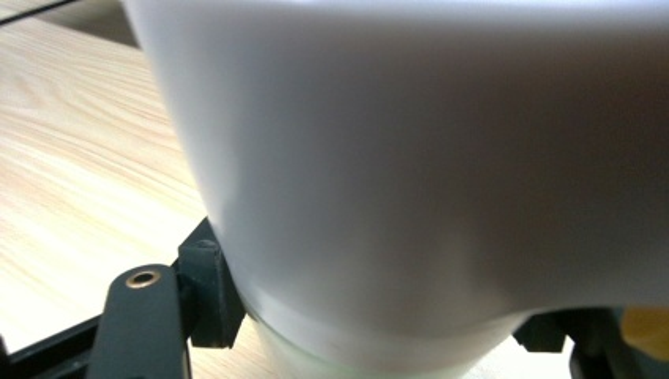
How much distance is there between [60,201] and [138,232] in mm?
70

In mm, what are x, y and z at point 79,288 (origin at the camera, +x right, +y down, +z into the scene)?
(-142, 55, 190)

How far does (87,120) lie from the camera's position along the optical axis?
0.294 m

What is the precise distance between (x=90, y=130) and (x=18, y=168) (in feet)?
0.183

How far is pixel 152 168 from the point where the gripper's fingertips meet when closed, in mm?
202

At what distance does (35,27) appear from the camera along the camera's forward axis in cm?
41.2

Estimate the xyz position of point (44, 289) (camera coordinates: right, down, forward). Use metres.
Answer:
(-0.162, 0.056, 0.190)

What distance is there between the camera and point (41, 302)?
186mm

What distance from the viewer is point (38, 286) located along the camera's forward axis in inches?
7.55

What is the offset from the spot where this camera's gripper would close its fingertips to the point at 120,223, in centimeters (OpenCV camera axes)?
(-14.7, 1.6, 10.8)

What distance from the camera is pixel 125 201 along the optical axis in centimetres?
23.3

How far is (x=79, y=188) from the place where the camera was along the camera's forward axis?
0.242 metres

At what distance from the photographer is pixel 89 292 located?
18.8cm

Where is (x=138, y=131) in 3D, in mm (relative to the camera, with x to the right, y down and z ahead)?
(-162, -48, 283)

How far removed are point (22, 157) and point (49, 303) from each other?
0.143 meters

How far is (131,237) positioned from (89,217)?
40mm

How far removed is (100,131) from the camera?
11.19 inches

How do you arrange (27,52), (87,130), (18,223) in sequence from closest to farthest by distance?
(18,223), (87,130), (27,52)

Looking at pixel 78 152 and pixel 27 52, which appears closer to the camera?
pixel 78 152

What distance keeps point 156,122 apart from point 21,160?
0.099 metres

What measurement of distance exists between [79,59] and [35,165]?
6.69 inches

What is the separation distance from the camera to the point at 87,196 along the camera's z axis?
23.7cm

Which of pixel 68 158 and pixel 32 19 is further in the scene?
pixel 32 19

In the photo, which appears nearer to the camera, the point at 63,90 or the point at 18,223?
the point at 18,223

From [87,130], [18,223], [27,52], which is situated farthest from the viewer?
[27,52]
